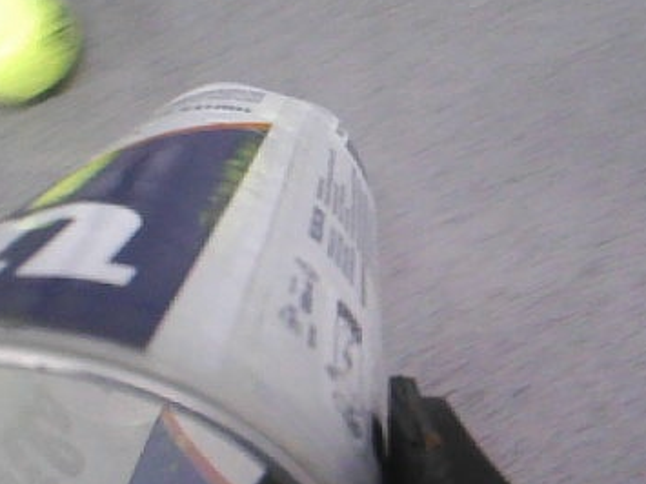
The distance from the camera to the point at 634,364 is 16 in.
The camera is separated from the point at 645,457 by 15 in.
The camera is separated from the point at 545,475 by 15 in.
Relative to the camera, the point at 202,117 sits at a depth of 6 in.
